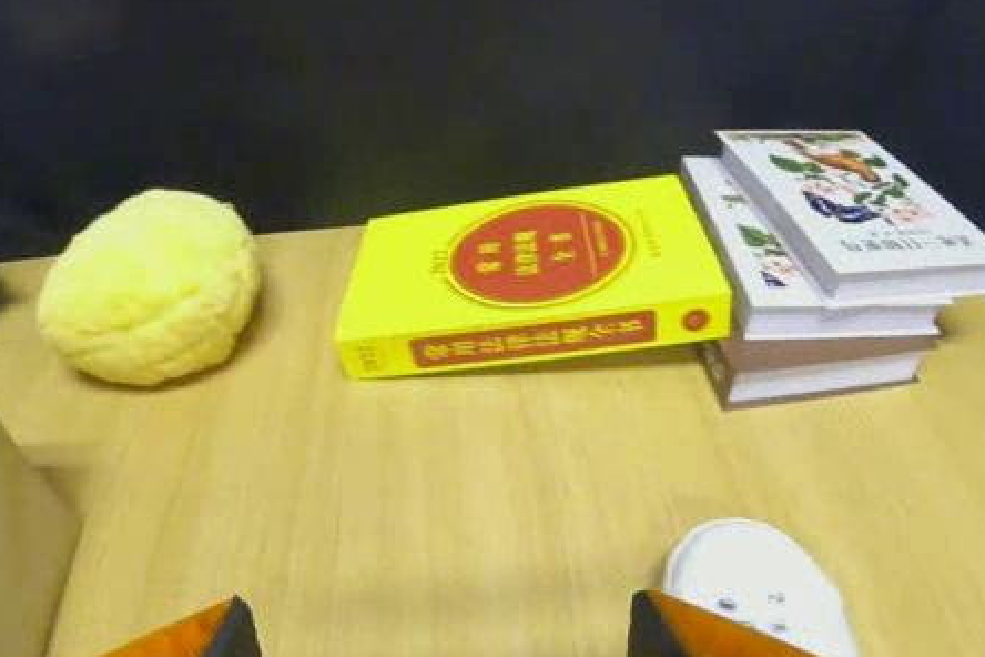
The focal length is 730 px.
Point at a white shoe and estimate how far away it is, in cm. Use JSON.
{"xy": [759, 589], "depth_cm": 27.7}
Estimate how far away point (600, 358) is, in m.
0.508
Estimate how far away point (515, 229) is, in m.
0.561
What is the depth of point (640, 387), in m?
0.478
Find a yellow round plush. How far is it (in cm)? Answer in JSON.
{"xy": [151, 287], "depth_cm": 46.5}
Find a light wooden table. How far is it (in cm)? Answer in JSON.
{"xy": [435, 487], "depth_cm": 41.6}
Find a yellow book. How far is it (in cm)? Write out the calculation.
Position in the image: (529, 276)
Edge pixels: (341, 302), (715, 253)
Apparent size = √((715 − 341)² + (302 − 253)²) = 377 px
True size ≈ 26.7 cm
Distance from the camera = focal length × true size ÷ apparent size = 730 × 26.7 ÷ 377 = 51.7 cm
